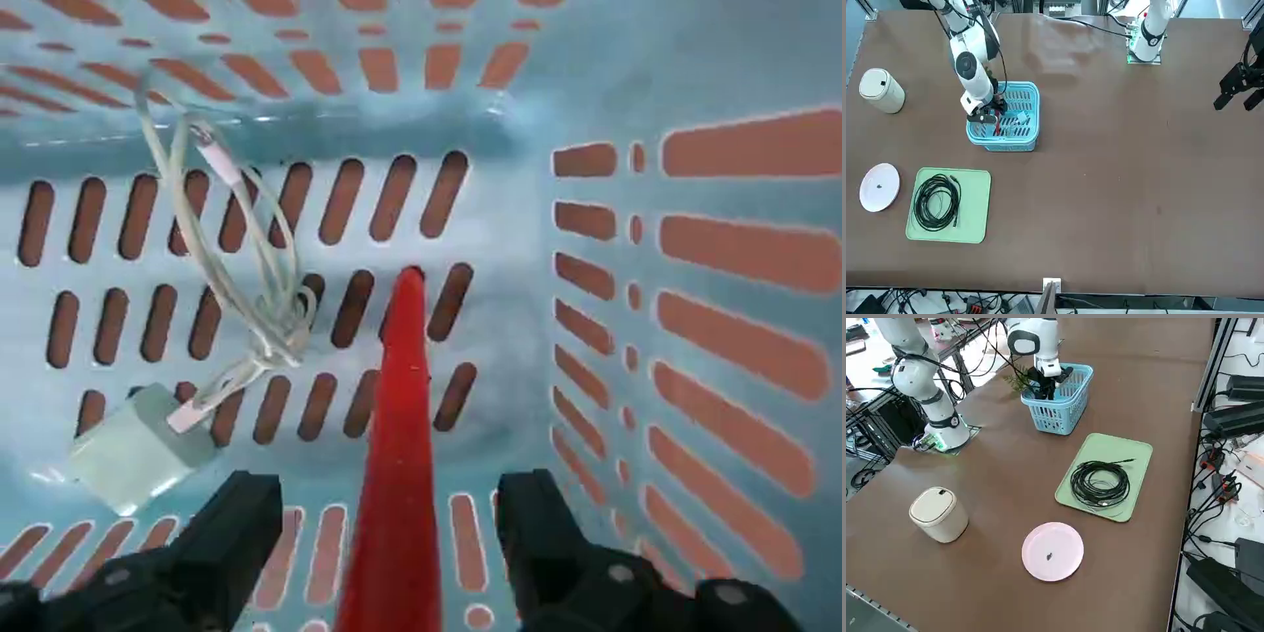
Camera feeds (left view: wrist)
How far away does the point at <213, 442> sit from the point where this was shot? The camera is 24.5cm from the point at <213, 442>.
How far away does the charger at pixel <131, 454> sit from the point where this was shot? The camera is 22.8cm from the charger at pixel <131, 454>.
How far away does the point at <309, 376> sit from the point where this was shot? The camera is 23.8cm from the point at <309, 376>.
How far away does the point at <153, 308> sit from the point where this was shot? The camera is 22.7cm from the point at <153, 308>.
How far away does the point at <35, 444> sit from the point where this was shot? The camera is 24.1cm from the point at <35, 444>.
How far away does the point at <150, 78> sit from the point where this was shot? The camera is 16.5cm from the point at <150, 78>.
